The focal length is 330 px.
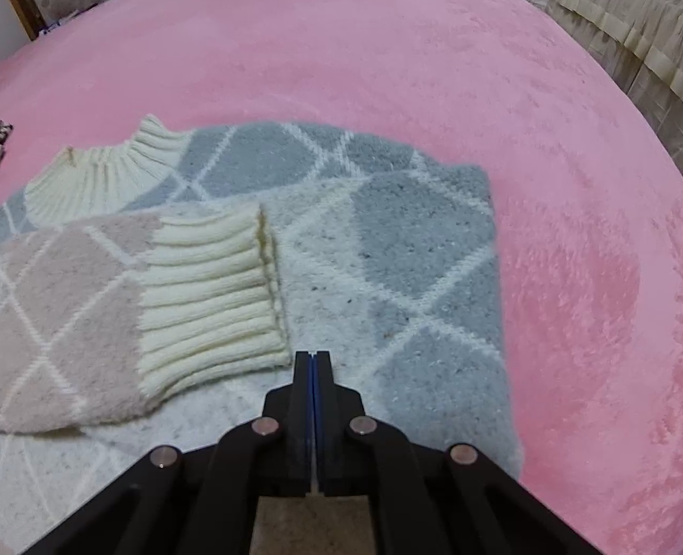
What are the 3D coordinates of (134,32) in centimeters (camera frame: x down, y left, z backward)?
(-43.1, 34.6, -35.7)

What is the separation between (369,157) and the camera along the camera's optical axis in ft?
0.560

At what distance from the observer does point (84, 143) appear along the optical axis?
0.217 m

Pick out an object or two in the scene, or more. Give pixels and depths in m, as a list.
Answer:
- pink fleece blanket [468, 42]: 0.253 m

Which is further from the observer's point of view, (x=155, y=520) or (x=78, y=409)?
(x=78, y=409)

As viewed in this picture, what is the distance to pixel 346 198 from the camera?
6.29 inches

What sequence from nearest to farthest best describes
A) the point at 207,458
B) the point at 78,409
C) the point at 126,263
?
the point at 207,458 < the point at 78,409 < the point at 126,263

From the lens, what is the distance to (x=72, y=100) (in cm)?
26.8

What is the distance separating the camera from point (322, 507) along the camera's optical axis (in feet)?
0.351

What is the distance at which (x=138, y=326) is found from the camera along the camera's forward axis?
126 mm

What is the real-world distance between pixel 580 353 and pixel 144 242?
234mm

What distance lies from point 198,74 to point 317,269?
0.807 feet

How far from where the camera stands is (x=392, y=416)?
11.4 centimetres

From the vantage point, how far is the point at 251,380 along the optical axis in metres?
0.125

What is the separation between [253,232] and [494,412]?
0.127m

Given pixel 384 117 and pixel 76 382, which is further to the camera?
pixel 384 117

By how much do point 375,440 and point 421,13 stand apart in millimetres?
429

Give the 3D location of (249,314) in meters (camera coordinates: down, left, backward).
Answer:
(0.016, 0.039, -0.132)
